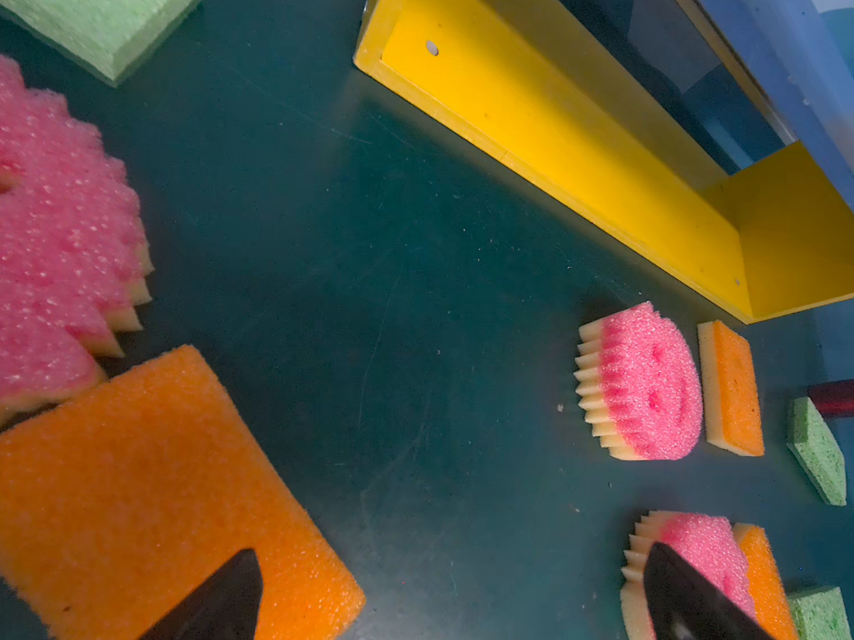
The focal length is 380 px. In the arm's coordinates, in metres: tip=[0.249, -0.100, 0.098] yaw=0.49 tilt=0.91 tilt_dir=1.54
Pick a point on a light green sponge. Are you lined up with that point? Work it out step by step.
Light green sponge: pixel (104, 12)
Going straight down, the gripper lands at: (334, 523)
Offset right in the picture ~ -0.106 m
Offset up in the picture ~ 0.175 m
Picture right, in the arm's axes = (cos(yaw), sin(yaw)) = (cos(0.49), sin(0.49)) = (0.882, 0.471)
Picture up, in the arm's axes = (-sin(yaw), cos(yaw)) = (-0.471, 0.882)
Move = offset right * picture right + offset up * picture up = -0.106 * (0.882, 0.471) + 0.175 * (-0.471, 0.882) = (-0.176, 0.104) m
Goal = tip + move = (0.249, -0.100) + (-0.176, 0.104) = (0.073, 0.004) m
Distance to move = sqrt((-0.176)**2 + 0.104**2) = 0.204 m
Lined up (within 0.02 m)? 0.204 >= 0.02, so no
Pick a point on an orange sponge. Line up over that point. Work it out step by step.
Orange sponge: pixel (104, 502)
Going straight down, the gripper lands at: (334, 523)
Offset right in the picture ~ -0.076 m
Offset up in the picture ~ 0.013 m
Picture right, in the arm's axes = (cos(yaw), sin(yaw)) = (cos(0.49), sin(0.49)) = (0.882, 0.471)
Picture up, in the arm's axes = (-sin(yaw), cos(yaw)) = (-0.471, 0.882)
Move = offset right * picture right + offset up * picture up = -0.076 * (0.882, 0.471) + 0.013 * (-0.471, 0.882) = (-0.073, -0.024) m
Goal = tip + move = (0.249, -0.100) + (-0.073, -0.024) = (0.176, -0.124) m
Distance to move = sqrt((-0.073)**2 + (-0.024)**2) = 0.077 m
Lined up before the move (within 0.02 m)? 0.077 >= 0.02, so no
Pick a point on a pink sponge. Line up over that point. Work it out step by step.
Pink sponge: pixel (639, 391)
Going straight down, the gripper lands at: (334, 523)
Offset right in the picture ~ 0.181 m
Offset up in the picture ~ 0.065 m
Picture right, in the arm's axes = (cos(yaw), sin(yaw)) = (cos(0.49), sin(0.49)) = (0.882, 0.471)
Picture up, in the arm's axes = (-sin(yaw), cos(yaw)) = (-0.471, 0.882)
Move = offset right * picture right + offset up * picture up = 0.181 * (0.882, 0.471) + 0.065 * (-0.471, 0.882) = (0.129, 0.143) m
Goal = tip + move = (0.249, -0.100) + (0.129, 0.143) = (0.378, 0.043) m
Distance to move = sqrt(0.129**2 + 0.143**2) = 0.193 m
Lined up before the move (within 0.02 m)? 0.193 >= 0.02, so no
